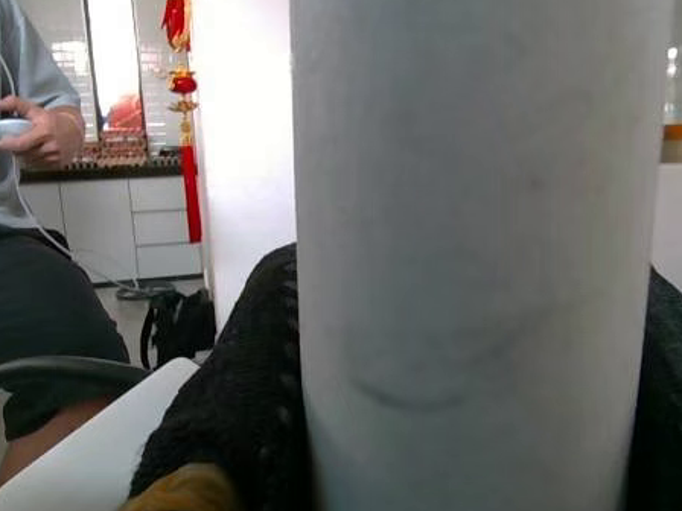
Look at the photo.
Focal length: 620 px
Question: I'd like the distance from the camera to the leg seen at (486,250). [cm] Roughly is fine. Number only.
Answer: 5

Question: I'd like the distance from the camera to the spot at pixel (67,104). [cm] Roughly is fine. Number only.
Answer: 120

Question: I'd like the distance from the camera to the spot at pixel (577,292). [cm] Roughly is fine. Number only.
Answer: 5

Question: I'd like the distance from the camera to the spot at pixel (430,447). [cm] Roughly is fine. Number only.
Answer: 5

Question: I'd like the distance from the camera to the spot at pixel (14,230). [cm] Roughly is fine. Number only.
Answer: 101

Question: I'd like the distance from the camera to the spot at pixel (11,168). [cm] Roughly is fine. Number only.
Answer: 110

